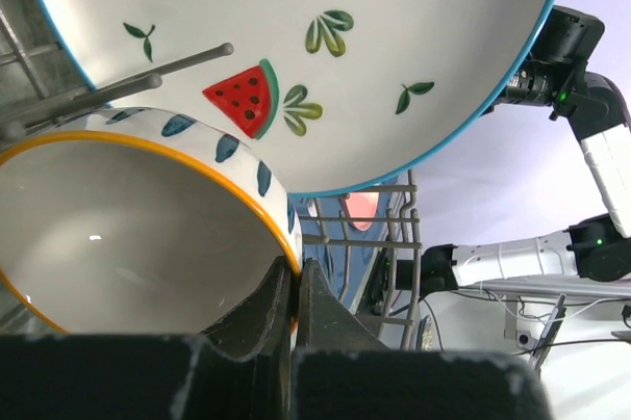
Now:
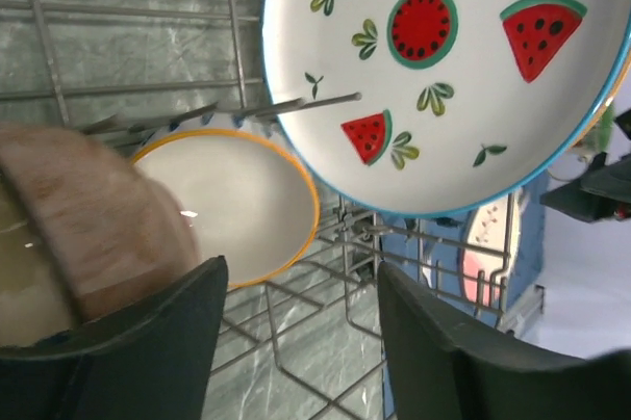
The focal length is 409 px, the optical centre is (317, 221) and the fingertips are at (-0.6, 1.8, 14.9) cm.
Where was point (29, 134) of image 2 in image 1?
out of view
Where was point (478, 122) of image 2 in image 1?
[392, 56]
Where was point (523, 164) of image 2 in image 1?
[460, 103]
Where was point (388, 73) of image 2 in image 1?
[254, 6]
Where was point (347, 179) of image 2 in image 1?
[233, 162]
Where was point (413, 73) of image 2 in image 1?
[291, 1]
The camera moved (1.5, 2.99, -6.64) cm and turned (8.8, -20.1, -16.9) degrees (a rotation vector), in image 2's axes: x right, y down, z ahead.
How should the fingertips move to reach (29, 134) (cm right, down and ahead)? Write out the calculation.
Match in image 1: out of view, so can't triangulate
Depth ≈ 13.5 cm
Right of the camera = (x - centre x) × depth / focal length = (29 - 317) × 13.5 / 409 = -9.5 cm
Down from the camera = (y - centre y) × depth / focal length = (134 - 221) × 13.5 / 409 = -2.9 cm
From the fingertips = (right, down, depth) - fingertips = (-9.5, -2.9, 13.5) - (-0.6, 1.8, 14.9) = (-8.9, -4.7, -1.4) cm
If I closed now, would that point be between the fingertips? no
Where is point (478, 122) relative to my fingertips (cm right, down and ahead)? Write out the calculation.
Match in image 1: (392, 56)
Lens distortion: small
Corrected for the turn = (392, 56) rotated by (-8.8, 20.1, 16.9) degrees = (591, 159)
Disparity in x = 591 - 478 = 113 px
Pixels from centre = 591 - 317 = 274 px
Depth = (focal length × move right - pixels from centre × move ahead) / disparity = (409 × 1.5 - 274 × (-6.64)) / 113 = (613.5 - (-1819.36)) / 113 = 2432.86 / 113 = 21.5 cm
Right of the camera = (x - centre x) × depth / focal length = (478 - 317) × 21.5 / 409 = 8.5 cm
Down from the camera = (y - centre y) × depth / focal length = (122 - 221) × 21.5 / 409 = -5.2 cm
From the fingertips = (right, down, depth) - fingertips = (8.5, -5.2, 21.5) - (-0.6, 1.8, 14.9) = (9.1, -7.0, 6.6) cm
If I closed now, would that point be between the fingertips? no
